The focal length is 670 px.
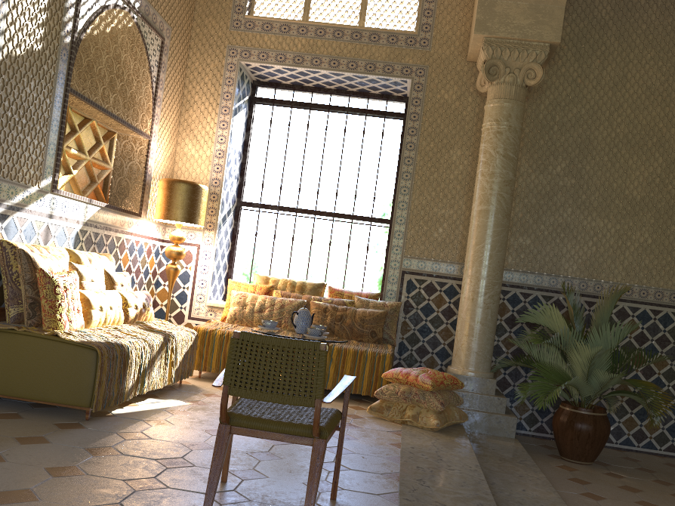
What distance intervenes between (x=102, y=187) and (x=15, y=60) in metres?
2.88

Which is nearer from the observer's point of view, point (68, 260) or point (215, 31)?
point (68, 260)

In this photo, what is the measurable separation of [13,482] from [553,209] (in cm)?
842

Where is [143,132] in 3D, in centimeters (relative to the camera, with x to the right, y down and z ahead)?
(-277, -171, 969)

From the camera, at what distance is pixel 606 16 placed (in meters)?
10.5

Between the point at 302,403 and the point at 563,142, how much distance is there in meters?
7.77

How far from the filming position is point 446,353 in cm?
1042

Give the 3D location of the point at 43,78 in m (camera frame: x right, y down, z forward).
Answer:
(-3.07, -1.81, 7.14)

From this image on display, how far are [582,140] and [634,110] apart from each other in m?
0.90

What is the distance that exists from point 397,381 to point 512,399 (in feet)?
9.38

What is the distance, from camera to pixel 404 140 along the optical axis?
10691mm

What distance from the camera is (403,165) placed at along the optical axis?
10.7 metres

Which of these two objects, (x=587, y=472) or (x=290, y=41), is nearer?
(x=587, y=472)

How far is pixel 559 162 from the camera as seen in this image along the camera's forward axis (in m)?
10.4

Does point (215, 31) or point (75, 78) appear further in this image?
point (215, 31)

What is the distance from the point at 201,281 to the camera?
10.9 m

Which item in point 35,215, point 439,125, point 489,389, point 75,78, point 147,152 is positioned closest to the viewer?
point 35,215

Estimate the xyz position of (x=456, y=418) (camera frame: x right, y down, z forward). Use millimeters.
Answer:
(1513, 2108, 8381)

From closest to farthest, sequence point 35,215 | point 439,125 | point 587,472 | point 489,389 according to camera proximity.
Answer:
1. point 35,215
2. point 587,472
3. point 489,389
4. point 439,125

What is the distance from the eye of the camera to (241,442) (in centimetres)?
618

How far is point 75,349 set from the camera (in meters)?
6.24

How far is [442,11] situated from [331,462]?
7.68 metres

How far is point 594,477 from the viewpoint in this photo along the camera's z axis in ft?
26.5
